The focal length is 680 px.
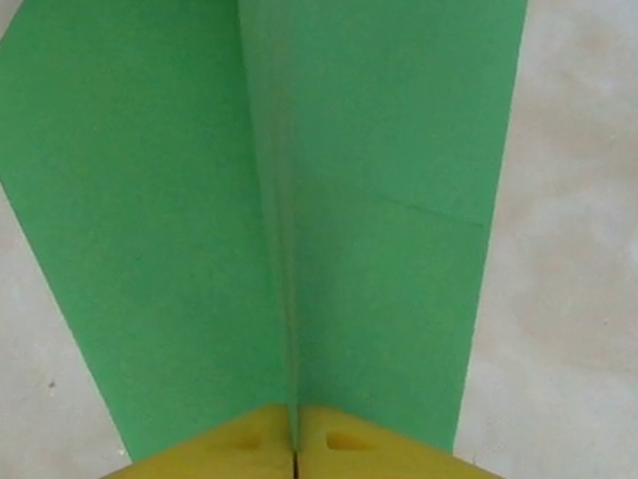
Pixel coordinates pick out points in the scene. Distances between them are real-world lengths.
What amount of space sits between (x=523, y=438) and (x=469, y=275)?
0.027 meters

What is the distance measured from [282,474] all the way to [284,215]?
54 millimetres

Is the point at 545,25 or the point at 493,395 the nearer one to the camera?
the point at 493,395

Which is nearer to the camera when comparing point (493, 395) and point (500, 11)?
point (493, 395)

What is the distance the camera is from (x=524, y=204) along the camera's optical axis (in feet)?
0.405

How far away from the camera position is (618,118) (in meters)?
0.130

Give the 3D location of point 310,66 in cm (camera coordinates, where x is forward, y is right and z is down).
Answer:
(12.7, -0.2, -3.3)

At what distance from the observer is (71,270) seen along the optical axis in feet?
0.377

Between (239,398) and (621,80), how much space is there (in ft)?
0.306

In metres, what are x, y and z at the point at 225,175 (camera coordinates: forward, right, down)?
(0.121, -0.017, -0.012)

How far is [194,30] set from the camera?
0.129 m

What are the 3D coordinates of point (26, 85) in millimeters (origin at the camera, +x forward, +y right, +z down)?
(125, -56, -29)

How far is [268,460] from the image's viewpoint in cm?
7.6

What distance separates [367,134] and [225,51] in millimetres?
32

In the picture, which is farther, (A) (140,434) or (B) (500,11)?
(B) (500,11)

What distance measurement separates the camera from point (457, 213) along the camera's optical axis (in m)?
0.121

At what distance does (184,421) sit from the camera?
0.109 metres

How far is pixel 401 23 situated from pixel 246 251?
0.179ft

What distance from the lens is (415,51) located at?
0.129 m

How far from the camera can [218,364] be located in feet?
0.366
